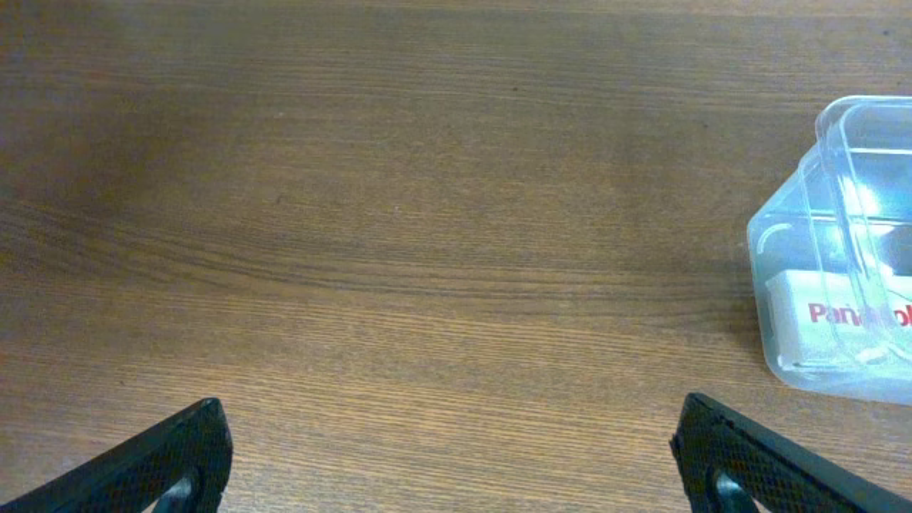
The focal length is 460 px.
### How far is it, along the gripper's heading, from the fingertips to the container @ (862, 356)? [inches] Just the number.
4.9

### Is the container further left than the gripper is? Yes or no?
No

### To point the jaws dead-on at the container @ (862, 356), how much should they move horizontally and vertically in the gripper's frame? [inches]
8.4 right / 3.2 down

